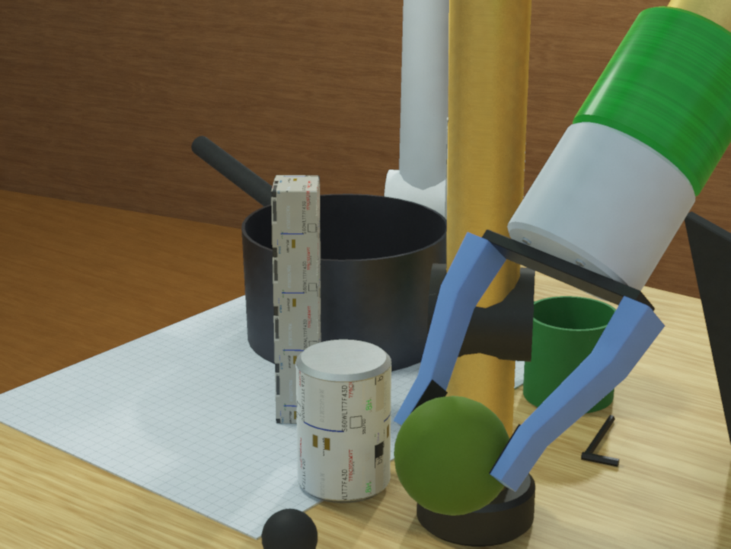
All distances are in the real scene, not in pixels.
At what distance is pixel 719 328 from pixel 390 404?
10.47 inches

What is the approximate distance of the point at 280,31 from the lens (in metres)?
3.89

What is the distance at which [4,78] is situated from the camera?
4335 mm

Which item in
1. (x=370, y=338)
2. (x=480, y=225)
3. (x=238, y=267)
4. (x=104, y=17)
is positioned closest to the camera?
(x=480, y=225)

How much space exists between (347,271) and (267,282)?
0.276ft

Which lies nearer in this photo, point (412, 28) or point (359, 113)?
point (412, 28)

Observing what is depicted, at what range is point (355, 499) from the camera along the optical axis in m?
1.15

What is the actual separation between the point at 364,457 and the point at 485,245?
429mm

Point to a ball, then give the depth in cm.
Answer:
[450, 454], 68.4 cm

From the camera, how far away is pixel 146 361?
1409 millimetres

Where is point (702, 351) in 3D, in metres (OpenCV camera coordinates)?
(0.327, 0.074, 1.441)

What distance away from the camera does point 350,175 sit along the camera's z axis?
12.921 ft

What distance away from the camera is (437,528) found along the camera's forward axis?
1105mm

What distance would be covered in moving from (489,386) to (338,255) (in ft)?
1.62

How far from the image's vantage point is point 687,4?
731mm

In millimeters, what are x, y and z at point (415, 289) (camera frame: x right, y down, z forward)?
(46, 14, 1373)

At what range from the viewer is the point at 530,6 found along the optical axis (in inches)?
37.16

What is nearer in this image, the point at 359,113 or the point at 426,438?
the point at 426,438

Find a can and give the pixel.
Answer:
[343,420]
